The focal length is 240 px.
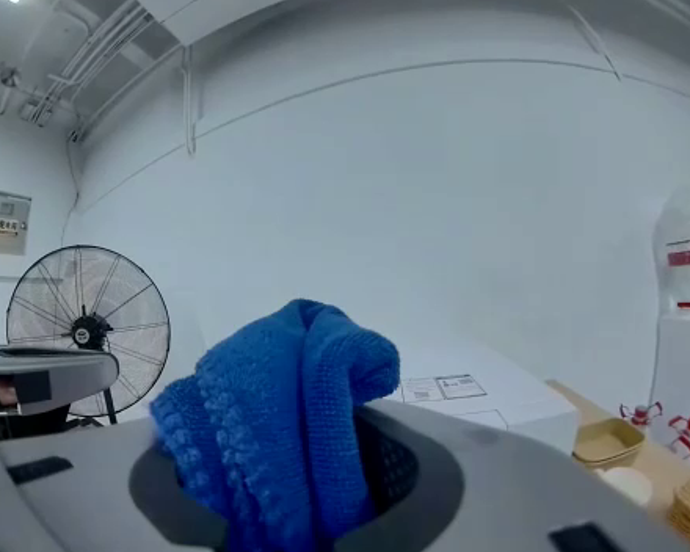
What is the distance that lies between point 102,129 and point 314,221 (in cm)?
266.0

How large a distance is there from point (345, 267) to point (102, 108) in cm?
279.0

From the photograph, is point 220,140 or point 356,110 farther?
point 220,140

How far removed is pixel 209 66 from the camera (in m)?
1.228

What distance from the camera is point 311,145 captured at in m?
1.036

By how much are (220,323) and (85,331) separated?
0.644 m

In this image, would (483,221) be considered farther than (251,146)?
No

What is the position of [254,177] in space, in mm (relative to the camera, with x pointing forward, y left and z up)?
(1069, 431, 490)

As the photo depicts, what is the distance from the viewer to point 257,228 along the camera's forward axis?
1.041m

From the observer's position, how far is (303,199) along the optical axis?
1017 mm

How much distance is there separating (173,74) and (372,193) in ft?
6.614

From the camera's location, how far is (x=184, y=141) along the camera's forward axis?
1.180 meters

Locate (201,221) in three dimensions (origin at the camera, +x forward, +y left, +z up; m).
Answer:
(1.104, 0.753, 0.296)

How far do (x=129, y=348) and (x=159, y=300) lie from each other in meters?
0.277

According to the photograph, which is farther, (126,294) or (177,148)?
(177,148)

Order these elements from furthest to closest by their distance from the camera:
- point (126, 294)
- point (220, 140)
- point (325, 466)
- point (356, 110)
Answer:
1. point (220, 140)
2. point (356, 110)
3. point (126, 294)
4. point (325, 466)

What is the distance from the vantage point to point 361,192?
978 mm

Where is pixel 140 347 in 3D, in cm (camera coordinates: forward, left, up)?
(79.2, 89.5, -32.3)

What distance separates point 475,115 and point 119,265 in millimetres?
1722

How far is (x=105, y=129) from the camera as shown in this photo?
1423 millimetres

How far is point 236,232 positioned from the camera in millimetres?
1059

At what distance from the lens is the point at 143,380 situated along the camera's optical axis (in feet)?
2.550

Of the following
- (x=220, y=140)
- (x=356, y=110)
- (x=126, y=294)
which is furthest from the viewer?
(x=220, y=140)
